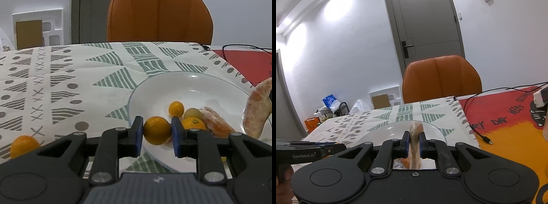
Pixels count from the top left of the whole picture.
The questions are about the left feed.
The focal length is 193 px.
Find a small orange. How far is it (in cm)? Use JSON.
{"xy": [157, 130], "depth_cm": 13.2}
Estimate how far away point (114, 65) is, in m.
0.373
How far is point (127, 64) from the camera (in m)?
0.380
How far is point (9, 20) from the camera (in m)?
1.197
